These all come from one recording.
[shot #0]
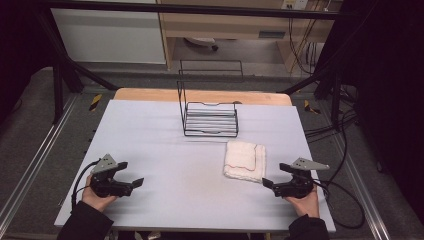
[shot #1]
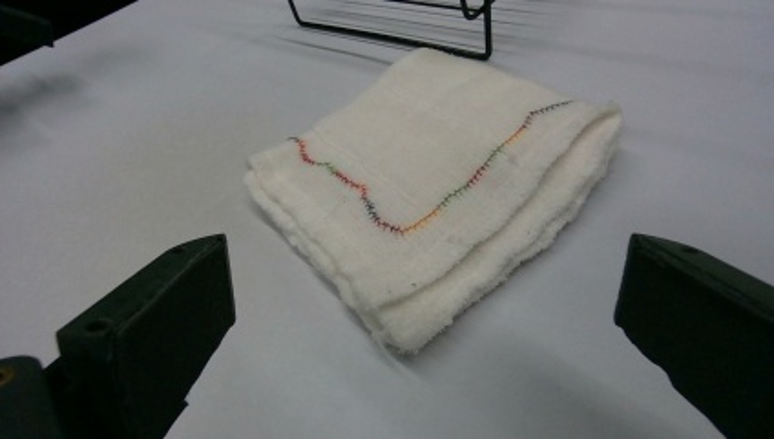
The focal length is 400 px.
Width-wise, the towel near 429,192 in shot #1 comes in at 145 mm.
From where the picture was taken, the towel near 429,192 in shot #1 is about 178 mm away.
